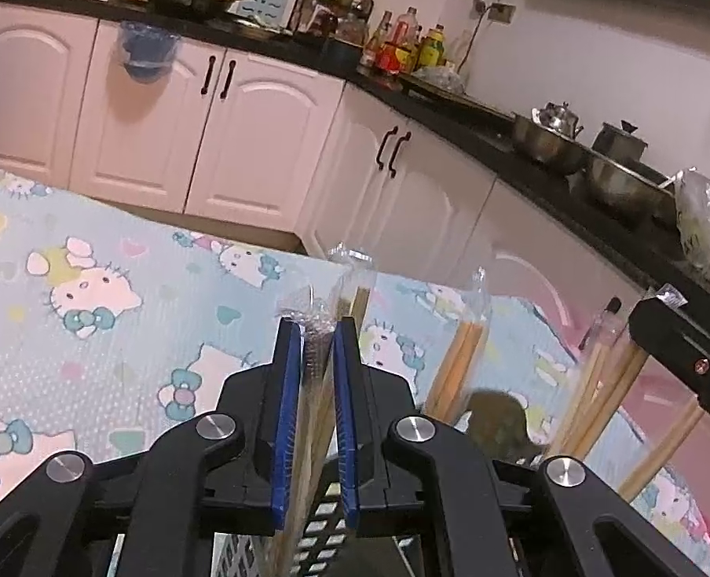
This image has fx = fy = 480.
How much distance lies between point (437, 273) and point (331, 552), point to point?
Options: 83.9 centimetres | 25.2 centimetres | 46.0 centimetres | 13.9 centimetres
83.9 centimetres
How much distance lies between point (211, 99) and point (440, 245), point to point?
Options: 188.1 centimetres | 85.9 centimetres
85.9 centimetres
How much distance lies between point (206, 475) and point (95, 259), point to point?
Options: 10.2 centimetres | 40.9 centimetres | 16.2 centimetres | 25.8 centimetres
40.9 centimetres
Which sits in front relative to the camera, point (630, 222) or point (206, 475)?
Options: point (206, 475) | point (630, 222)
point (206, 475)
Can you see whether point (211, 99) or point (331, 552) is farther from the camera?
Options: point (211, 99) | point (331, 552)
point (211, 99)
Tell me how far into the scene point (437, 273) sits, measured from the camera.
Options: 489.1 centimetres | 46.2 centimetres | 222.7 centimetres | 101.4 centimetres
101.4 centimetres
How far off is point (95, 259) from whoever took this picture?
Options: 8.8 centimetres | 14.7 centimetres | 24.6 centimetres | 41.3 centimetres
41.3 centimetres
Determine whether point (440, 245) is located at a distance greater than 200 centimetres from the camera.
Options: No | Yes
No
